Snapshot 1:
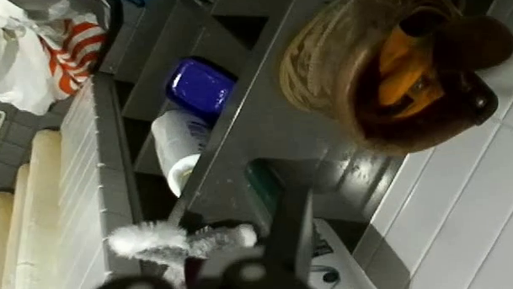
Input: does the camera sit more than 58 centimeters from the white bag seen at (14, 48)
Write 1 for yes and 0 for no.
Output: 1
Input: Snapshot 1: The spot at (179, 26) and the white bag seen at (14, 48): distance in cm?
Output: Close to 34.7 centimeters.
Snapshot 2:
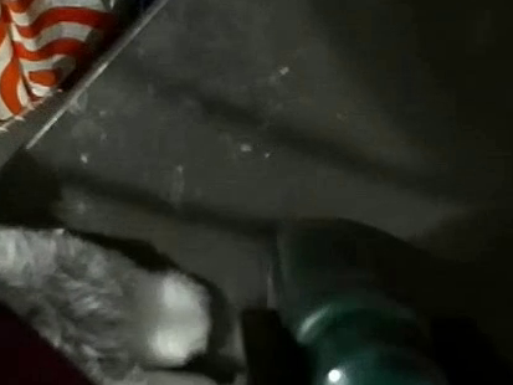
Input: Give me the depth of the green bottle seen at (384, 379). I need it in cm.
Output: That's 14.6 centimeters.
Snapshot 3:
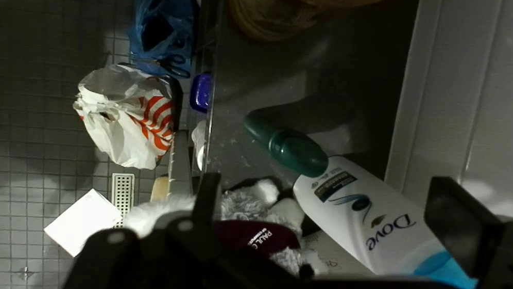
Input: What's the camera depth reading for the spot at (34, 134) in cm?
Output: It's about 117.4 centimeters away.
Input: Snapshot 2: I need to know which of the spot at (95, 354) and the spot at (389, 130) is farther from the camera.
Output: The spot at (389, 130) is the more distant one.
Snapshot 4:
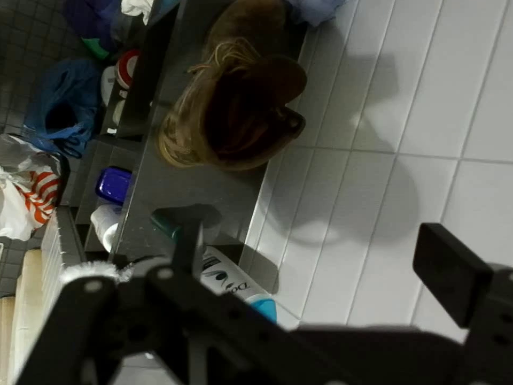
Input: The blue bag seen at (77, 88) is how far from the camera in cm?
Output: 110.2 centimeters, roughly.
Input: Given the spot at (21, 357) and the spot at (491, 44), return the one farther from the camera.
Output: My answer is the spot at (21, 357).
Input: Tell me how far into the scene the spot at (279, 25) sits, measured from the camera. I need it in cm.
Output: The depth is 56.9 centimeters.
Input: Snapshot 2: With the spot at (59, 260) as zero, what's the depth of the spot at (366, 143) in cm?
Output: Around 4.4 centimeters deeper.
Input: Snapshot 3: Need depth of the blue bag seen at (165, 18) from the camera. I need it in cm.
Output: I'd estimate 100.4 centimeters.
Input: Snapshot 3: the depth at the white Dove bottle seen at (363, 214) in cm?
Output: I'd estimate 29.3 centimeters.
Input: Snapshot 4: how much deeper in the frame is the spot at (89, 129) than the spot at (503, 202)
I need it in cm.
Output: Estimated 80.1 centimeters.
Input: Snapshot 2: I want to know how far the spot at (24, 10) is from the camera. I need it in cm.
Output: Around 98.6 centimeters.
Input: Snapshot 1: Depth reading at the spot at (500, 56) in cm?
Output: Estimated at 45.1 centimeters.
